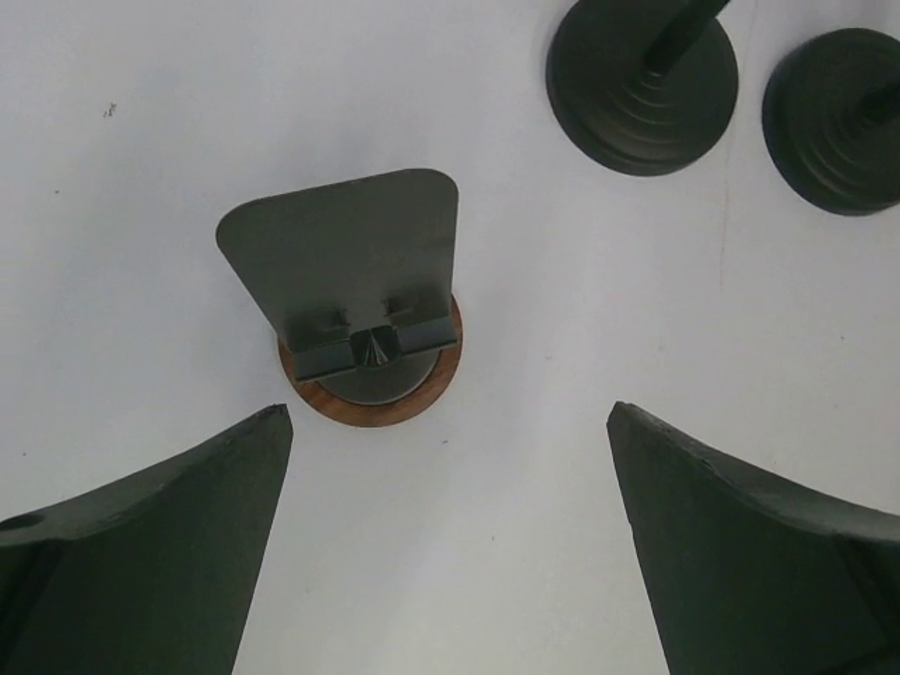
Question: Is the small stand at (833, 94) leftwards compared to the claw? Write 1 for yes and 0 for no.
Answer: 0

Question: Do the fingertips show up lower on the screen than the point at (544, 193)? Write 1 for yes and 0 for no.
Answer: 1.

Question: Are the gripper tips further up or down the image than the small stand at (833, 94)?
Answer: Down.

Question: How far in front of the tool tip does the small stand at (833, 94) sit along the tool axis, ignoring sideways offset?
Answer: About 23.6 centimeters.

